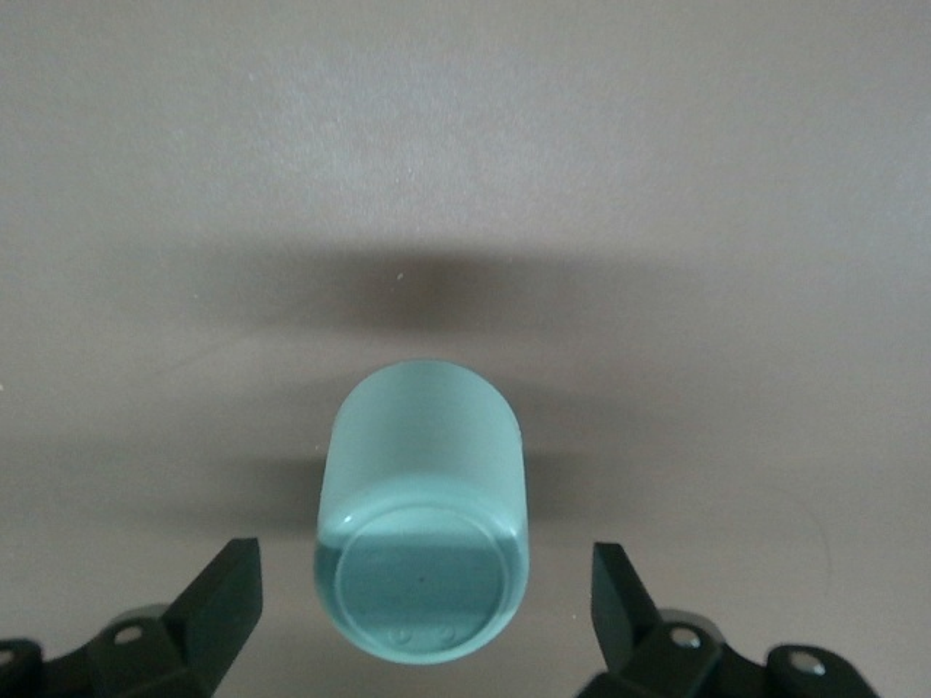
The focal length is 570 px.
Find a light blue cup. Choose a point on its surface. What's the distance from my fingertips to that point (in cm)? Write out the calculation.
Where the fingertips would meet: at (432, 556), depth: about 16.4 cm
Light blue cup: at (422, 566), depth: about 14.1 cm
Ahead = object depth - fingertip depth = 14.1 - 16.4 = -2.3 cm
Right of the fingertips: about -0.1 cm
Down from the fingertips: about -0.6 cm
Straight-line distance = sqrt(ahead^2 + right^2 + down^2) = sqrt((-2.3)^2 + (-0.1)^2 + (-0.6)^2) = 2.4 cm
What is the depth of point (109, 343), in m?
0.203
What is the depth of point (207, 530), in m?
0.222
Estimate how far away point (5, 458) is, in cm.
21.1
